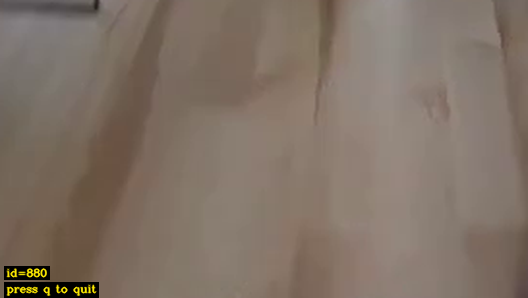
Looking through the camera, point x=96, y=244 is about 34.9 cm away.
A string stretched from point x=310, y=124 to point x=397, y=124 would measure 5.9 cm.
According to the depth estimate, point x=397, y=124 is 43.0 cm from the camera.
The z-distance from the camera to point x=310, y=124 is 42.8 cm.
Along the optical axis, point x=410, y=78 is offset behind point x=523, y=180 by 7.5 cm.
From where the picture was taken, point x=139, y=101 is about 44.4 cm away.
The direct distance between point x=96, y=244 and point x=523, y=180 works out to 26.3 cm.
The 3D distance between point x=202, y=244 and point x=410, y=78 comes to 21.2 cm.
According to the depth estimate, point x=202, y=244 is 35.1 cm from the camera.
